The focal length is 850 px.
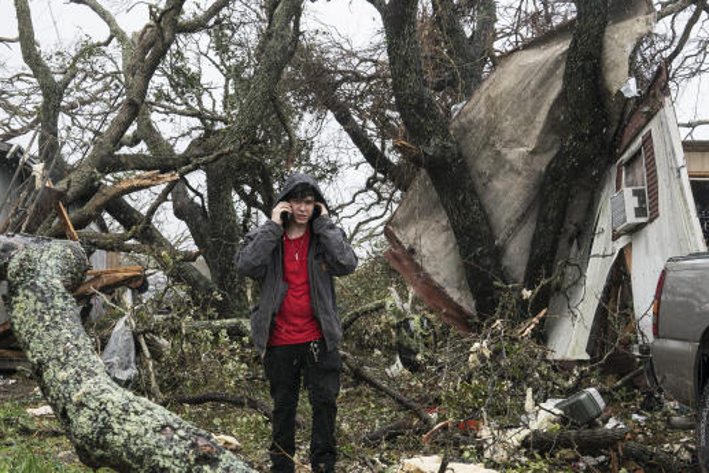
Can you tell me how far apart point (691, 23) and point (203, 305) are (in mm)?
8756

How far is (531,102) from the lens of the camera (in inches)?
360

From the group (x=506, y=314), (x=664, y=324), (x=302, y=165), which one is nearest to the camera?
(x=664, y=324)

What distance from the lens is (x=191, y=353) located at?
8991 millimetres

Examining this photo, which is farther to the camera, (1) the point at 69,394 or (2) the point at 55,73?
(2) the point at 55,73

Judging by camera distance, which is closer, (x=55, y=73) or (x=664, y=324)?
(x=664, y=324)

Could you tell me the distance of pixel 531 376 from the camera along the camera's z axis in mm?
6845

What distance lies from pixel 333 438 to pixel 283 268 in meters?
1.10

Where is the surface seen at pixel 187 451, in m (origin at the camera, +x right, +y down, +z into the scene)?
(-0.51, 0.66, 2.52)

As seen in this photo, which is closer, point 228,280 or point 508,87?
point 508,87

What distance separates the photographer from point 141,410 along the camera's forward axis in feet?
8.73

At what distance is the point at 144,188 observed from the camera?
12.1m

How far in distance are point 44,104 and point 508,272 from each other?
9126mm

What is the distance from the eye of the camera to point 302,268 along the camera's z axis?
5.35 meters

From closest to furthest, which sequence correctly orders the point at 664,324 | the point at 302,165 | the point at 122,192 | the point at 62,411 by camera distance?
the point at 62,411
the point at 664,324
the point at 122,192
the point at 302,165

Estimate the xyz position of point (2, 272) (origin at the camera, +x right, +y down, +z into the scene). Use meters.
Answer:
(-1.53, 0.15, 3.58)

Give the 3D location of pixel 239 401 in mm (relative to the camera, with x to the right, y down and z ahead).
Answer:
(-1104, 1574, 7953)

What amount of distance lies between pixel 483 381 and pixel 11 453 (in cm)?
350

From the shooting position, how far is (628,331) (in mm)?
7442

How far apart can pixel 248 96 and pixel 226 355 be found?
5.51 meters

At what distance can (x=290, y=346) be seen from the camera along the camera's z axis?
5.25 m

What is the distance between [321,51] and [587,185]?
21.0ft

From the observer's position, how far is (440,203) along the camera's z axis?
9694mm
